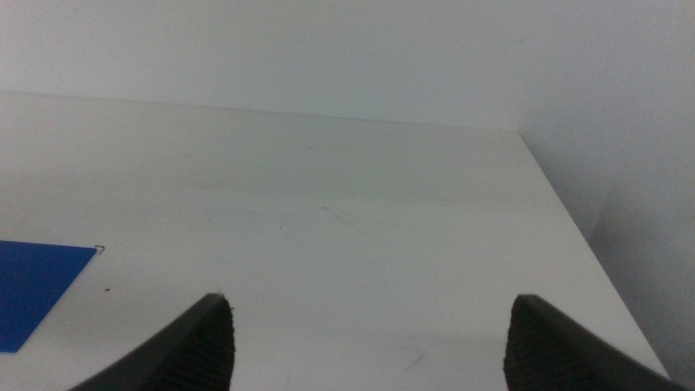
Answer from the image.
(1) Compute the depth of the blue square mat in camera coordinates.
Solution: 361 mm from the camera.
